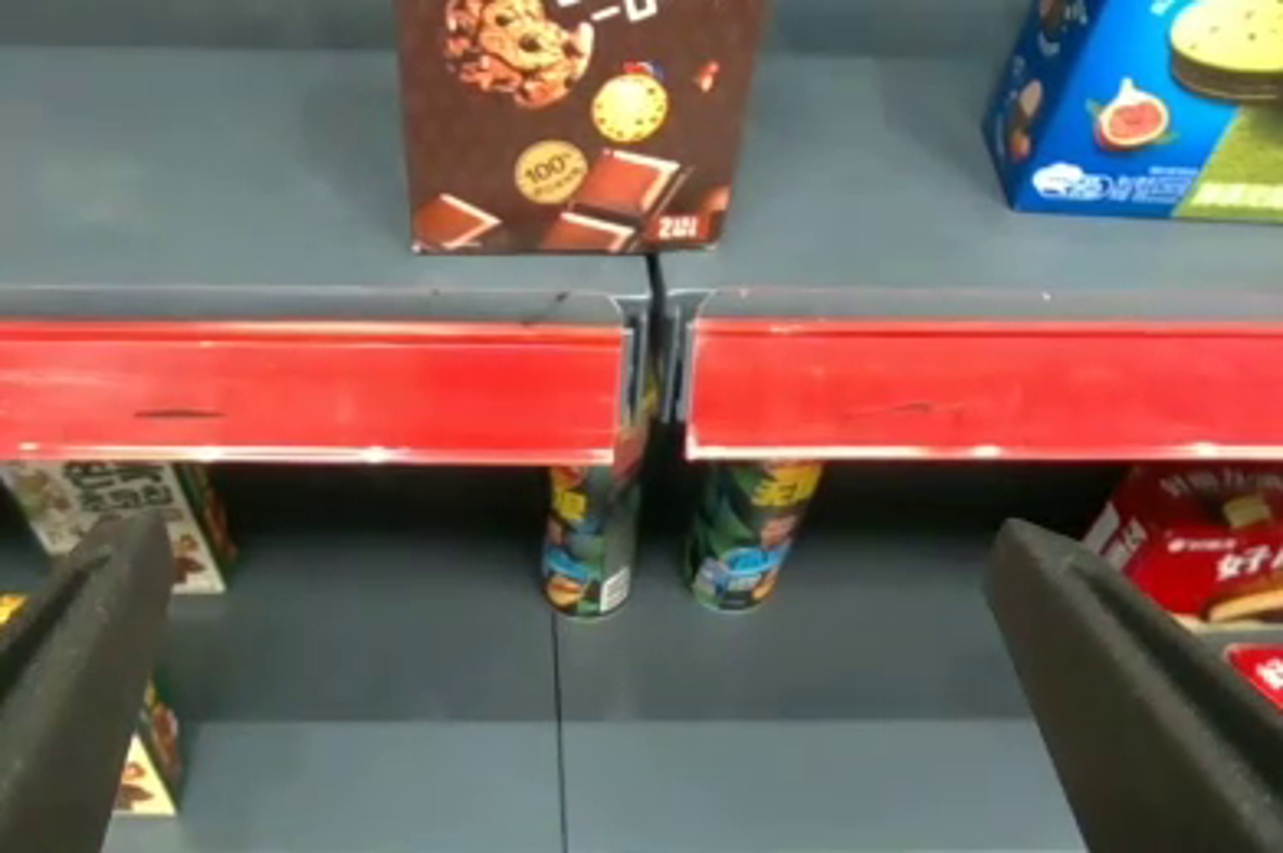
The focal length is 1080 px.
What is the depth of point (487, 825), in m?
0.61
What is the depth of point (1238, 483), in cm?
60.4
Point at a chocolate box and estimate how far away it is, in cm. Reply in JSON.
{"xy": [569, 90], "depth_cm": 27.8}
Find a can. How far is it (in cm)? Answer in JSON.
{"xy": [753, 500], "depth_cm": 62.0}
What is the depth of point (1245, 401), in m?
0.31
